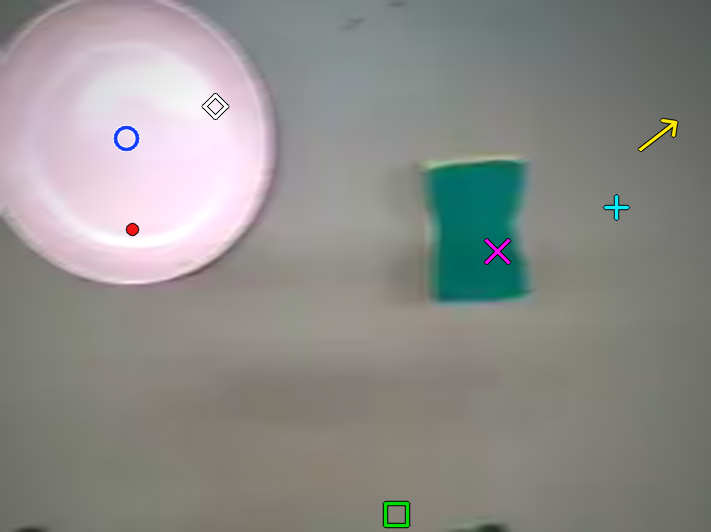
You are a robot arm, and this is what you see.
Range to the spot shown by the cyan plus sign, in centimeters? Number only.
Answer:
59.2
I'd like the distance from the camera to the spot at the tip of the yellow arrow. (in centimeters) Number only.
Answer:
58.3
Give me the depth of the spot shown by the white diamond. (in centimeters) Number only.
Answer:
55.3
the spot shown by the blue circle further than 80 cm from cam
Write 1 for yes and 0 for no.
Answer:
0
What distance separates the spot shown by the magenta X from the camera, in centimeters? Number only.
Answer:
57.4
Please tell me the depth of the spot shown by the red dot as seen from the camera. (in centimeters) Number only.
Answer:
56.2
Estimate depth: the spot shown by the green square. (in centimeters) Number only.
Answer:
62.7
